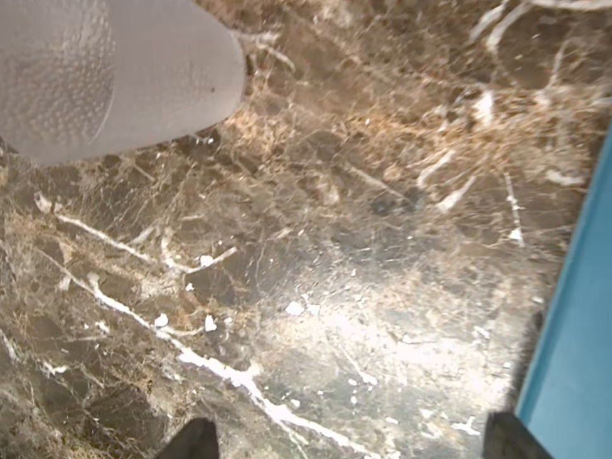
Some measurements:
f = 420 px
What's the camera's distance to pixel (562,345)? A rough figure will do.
approximately 8in
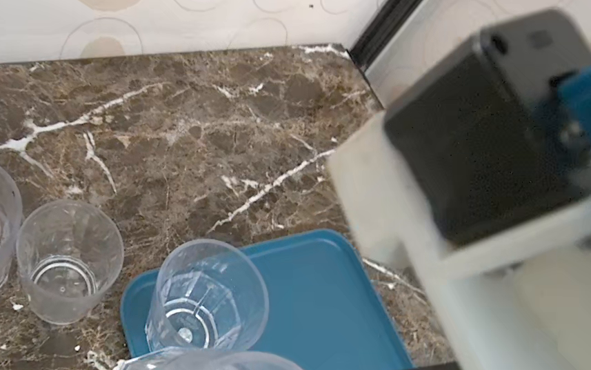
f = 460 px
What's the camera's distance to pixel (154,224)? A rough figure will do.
approximately 17in
